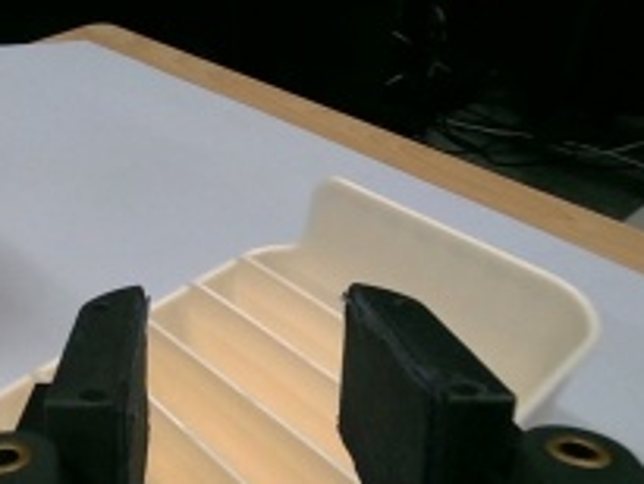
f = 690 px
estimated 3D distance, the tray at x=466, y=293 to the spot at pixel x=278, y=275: 7.2 centimetres
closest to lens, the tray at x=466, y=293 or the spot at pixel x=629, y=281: The tray at x=466, y=293
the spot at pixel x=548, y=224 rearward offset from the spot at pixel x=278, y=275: 19.4 centimetres
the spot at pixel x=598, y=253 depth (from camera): 45.3 centimetres
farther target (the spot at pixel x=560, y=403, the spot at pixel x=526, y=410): The spot at pixel x=560, y=403
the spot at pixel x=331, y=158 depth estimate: 49.4 centimetres
